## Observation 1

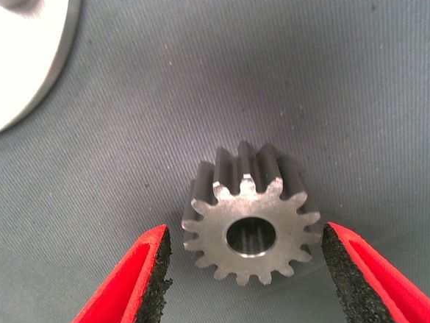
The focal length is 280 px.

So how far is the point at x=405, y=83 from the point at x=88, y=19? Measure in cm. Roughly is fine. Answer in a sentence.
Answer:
The estimated distance from the point at x=88, y=19 to the point at x=405, y=83 is 10 cm.
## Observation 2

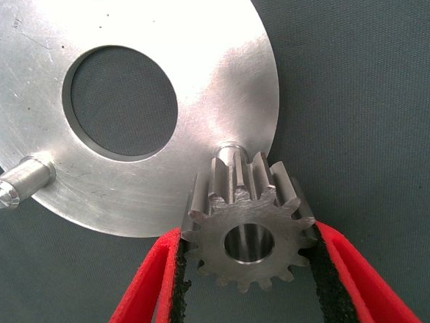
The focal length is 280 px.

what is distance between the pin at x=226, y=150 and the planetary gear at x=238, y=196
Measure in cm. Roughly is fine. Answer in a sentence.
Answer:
Between the pin at x=226, y=150 and the planetary gear at x=238, y=196, the distance is 5 cm.
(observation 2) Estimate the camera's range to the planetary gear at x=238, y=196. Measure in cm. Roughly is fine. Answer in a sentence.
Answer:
The z-distance from the camera to the planetary gear at x=238, y=196 is 8 cm.
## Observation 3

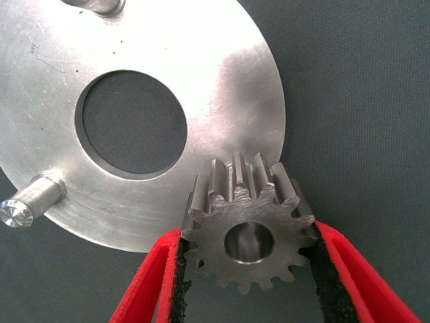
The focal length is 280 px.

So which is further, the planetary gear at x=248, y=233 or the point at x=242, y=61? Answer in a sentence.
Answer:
Between the planetary gear at x=248, y=233 and the point at x=242, y=61, the more distant from the lens is the point at x=242, y=61.
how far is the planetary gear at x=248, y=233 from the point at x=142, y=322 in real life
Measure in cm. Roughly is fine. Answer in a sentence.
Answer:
From the point at x=142, y=322 to the planetary gear at x=248, y=233 it is 4 cm.
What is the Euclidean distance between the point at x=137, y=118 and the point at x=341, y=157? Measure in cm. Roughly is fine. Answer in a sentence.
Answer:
The direct distance between the point at x=137, y=118 and the point at x=341, y=157 works out to 10 cm.
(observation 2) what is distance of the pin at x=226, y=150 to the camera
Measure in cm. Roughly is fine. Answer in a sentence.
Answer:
The range from the camera to the pin at x=226, y=150 is 13 cm.
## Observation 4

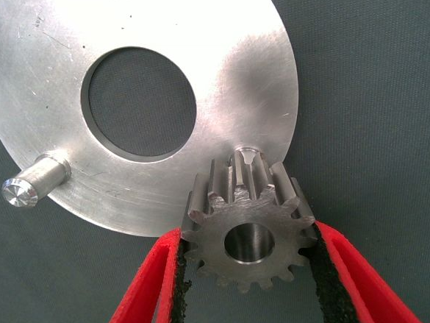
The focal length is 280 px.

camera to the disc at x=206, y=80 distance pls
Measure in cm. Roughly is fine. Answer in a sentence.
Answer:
Relative to the camera, the disc at x=206, y=80 sits at a depth of 12 cm.
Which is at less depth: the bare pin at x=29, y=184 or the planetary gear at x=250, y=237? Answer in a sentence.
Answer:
Between the bare pin at x=29, y=184 and the planetary gear at x=250, y=237, the lens is nearest to the planetary gear.
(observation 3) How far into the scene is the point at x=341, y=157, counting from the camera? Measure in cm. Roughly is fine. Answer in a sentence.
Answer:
In camera coordinates, the point at x=341, y=157 has a depth of 14 cm.
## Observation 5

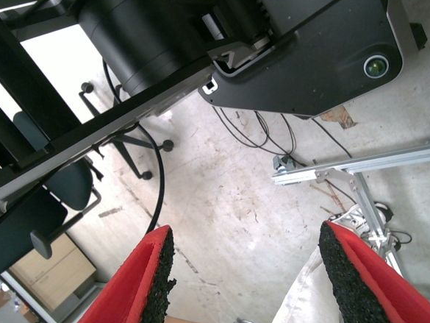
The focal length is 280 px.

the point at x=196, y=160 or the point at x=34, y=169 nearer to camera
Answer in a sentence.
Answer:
Checking the point at x=196, y=160 against the point at x=34, y=169, the one with less depth is the point at x=34, y=169.
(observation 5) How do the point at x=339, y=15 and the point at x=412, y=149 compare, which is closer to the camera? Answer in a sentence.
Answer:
Between the point at x=339, y=15 and the point at x=412, y=149, the one closer to the camera is the point at x=339, y=15.
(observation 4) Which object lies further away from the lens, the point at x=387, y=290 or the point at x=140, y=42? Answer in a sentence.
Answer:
Looking at the point at x=387, y=290 and the point at x=140, y=42, the one further back is the point at x=140, y=42.
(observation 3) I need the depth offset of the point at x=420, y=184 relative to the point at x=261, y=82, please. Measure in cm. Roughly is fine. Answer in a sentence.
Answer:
From the viewpoint, the point at x=420, y=184 is farther than the point at x=261, y=82 by approximately 2 cm.
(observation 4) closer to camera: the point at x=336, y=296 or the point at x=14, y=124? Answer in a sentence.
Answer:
Checking the point at x=336, y=296 against the point at x=14, y=124, the one with less depth is the point at x=336, y=296.
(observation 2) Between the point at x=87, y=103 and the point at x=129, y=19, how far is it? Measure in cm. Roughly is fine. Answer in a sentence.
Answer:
The actual distance between the point at x=129, y=19 and the point at x=87, y=103 is close to 4 cm.
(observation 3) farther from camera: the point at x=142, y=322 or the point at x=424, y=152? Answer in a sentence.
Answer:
Measured from the camera, the farther of the point at x=142, y=322 and the point at x=424, y=152 is the point at x=424, y=152.
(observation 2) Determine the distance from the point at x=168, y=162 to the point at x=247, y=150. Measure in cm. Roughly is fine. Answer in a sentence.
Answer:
The vector from the point at x=168, y=162 to the point at x=247, y=150 has a length of 4 cm.
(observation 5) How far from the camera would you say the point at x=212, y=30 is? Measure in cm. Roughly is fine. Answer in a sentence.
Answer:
By my estimate, the point at x=212, y=30 is 66 cm from the camera.
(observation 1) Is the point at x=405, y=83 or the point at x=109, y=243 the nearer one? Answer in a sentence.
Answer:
Depth-wise, of the point at x=405, y=83 and the point at x=109, y=243, the nearer is the point at x=405, y=83.
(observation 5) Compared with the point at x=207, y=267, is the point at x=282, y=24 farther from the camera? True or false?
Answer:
false
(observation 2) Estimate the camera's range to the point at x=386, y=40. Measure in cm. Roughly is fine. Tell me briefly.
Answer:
The depth of the point at x=386, y=40 is 12 cm.
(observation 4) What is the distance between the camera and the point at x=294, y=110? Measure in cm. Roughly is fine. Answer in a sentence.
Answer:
The distance between the lens and the point at x=294, y=110 is 12 cm.
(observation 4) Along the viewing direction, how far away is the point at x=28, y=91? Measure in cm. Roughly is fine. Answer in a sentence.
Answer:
From the lens, the point at x=28, y=91 is about 12 cm away.
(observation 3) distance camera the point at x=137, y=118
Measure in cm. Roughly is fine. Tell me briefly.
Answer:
The point at x=137, y=118 sits 13 cm from the camera.
